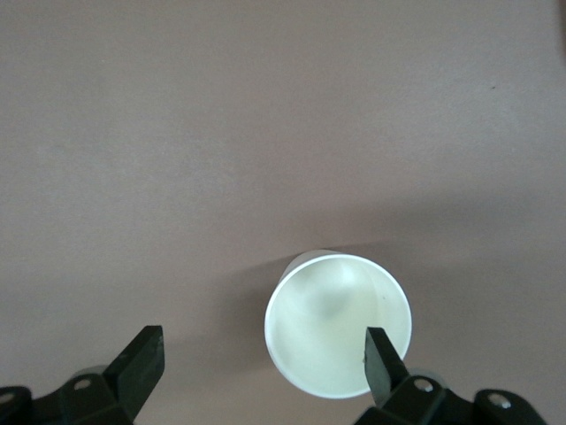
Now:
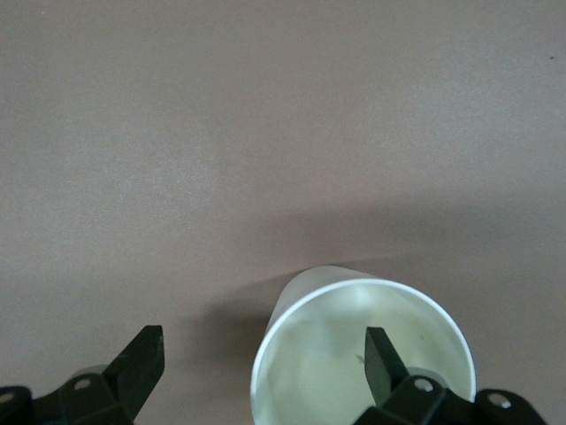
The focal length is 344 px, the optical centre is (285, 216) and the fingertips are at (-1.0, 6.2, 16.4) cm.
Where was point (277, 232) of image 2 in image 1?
[281, 224]
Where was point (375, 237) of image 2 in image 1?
[357, 227]
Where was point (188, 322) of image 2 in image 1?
[208, 301]
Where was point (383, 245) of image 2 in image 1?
[363, 233]
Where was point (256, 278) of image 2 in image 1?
[265, 260]
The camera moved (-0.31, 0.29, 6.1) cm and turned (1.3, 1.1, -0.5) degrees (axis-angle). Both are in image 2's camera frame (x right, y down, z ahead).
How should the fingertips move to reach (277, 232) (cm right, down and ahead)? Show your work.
Match in image 1: (281, 224)
Lens distortion: small
Corrected for the turn = (281, 224) rotated by (-1.3, -1.1, 0.5) degrees = (274, 232)
Parallax in x = 274 − 277 = -3 px, too small to triangulate
Estimated depth ≈ 19.6 cm
Right of the camera = (x − centre x) × depth ÷ focal length = (277 − 285) × 19.6 ÷ 344 = -0.5 cm
Down from the camera = (y − centre y) × depth ÷ focal length = (232 − 216) × 19.6 ÷ 344 = 0.9 cm
From the fingertips = (right, down, depth) − fingertips = (-0.5, 0.9, 19.6) − (-1.0, 6.2, 16.4) = (0.5, -5.3, 3.2) cm
Between the fingers? no
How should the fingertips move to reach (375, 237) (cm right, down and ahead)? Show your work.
Match in image 1: (357, 227)
Lens distortion: small
Corrected for the turn = (357, 227) rotated by (-1.3, -1.1, 0.5) degrees = (350, 235)
Parallax in x = 350 − 375 = -25 px
Pixels from centre = 350 − 285 = 65 px
Depth = (focal length × move right − pixels from centre × move ahead) ÷ parallax = (344 × (-0.31) − 65 × 6.1) ÷ (-25) = (-106.64 − 396.5) ÷ (-25) = -503.14 ÷ (-25) = 20.1 cm
Right of the camera = (x − centre x) × depth ÷ focal length = (375 − 285) × 20.1 ÷ 344 = 5.3 cm
Down from the camera = (y − centre y) × depth ÷ focal length = (237 − 216) × 20.1 ÷ 344 = 1.2 cm
From the fingertips = (right, down, depth) − fingertips = (5.3, 1.2, 20.1) − (-1.0, 6.2, 16.4) = (6.3, -5.0, 3.7) cm
Between the fingers? no
